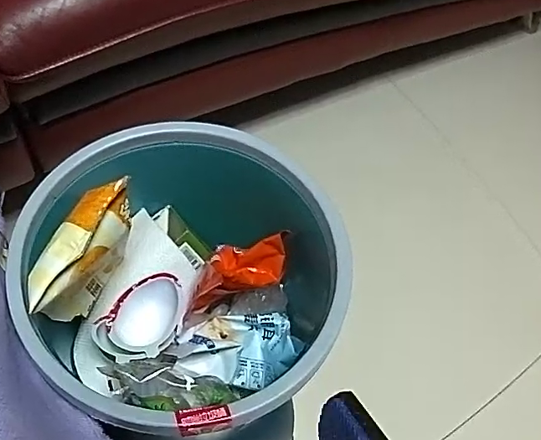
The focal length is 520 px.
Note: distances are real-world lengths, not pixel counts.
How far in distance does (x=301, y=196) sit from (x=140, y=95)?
0.43 m

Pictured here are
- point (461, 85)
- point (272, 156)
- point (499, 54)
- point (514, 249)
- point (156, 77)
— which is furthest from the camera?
point (499, 54)

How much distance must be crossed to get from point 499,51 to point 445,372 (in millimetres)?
964

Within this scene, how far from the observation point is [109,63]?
24.62 inches

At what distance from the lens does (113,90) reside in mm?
691

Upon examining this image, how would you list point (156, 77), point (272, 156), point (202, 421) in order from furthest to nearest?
point (156, 77), point (272, 156), point (202, 421)

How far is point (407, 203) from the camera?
95.6cm

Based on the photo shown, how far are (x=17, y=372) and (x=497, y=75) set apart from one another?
4.403 ft

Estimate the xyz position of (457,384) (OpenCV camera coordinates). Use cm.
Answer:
(31.7, 24.9, 77.0)

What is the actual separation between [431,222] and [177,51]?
1.792 feet

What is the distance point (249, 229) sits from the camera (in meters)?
0.45

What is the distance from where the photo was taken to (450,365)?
2.578ft

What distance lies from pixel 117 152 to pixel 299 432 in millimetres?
501

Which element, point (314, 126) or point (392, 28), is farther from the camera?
point (314, 126)

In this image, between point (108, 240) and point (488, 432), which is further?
point (488, 432)

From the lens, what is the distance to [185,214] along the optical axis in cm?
45.9

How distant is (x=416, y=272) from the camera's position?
34.41 inches

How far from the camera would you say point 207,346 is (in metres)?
0.36

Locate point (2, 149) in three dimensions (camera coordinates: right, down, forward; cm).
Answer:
(-37.4, -10.6, 65.5)

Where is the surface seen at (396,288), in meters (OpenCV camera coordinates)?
(0.217, 0.110, 0.851)

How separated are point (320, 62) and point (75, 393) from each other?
76.4cm

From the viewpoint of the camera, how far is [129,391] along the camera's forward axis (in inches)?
14.61

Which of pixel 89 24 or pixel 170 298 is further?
pixel 89 24
